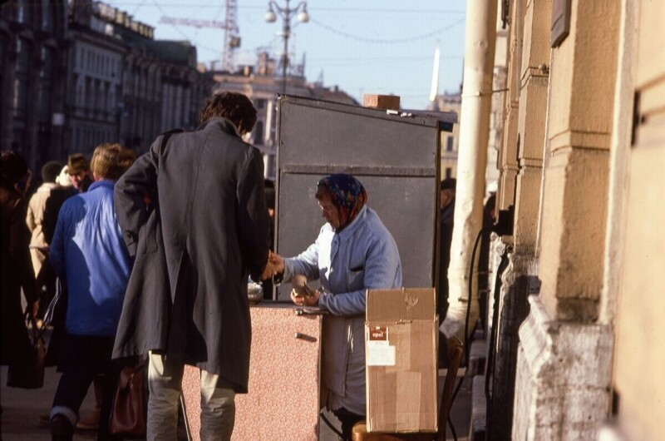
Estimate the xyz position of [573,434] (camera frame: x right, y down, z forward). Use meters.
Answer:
(0.74, 0.65, 5.80)

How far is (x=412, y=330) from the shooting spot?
8.33 m

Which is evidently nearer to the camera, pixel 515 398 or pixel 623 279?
pixel 623 279

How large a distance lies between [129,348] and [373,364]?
107 cm

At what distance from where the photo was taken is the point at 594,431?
5781 millimetres

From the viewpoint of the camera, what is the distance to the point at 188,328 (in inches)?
315

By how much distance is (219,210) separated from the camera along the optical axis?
315 inches

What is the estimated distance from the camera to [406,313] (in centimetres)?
829

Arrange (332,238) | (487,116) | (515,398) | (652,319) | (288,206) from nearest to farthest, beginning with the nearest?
(652,319) → (515,398) → (332,238) → (288,206) → (487,116)

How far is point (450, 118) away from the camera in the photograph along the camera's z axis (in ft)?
40.3

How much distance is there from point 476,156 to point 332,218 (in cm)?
668

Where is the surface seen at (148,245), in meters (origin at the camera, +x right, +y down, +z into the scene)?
(-0.79, 0.11, 8.13)

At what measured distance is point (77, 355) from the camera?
10.2 metres

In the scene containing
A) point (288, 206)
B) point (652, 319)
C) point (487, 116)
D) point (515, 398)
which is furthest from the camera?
point (487, 116)

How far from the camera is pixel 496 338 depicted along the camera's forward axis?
33.0ft

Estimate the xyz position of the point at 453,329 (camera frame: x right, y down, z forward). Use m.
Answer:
(0.99, 0.89, 15.63)

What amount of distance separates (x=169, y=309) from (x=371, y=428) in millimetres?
1050

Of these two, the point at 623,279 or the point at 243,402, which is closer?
the point at 623,279

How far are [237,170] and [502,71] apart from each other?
14153mm

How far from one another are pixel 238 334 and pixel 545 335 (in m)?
2.37

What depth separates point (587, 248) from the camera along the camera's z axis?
6.08 metres

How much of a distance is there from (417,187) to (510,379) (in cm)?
319

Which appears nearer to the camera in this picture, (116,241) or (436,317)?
(436,317)
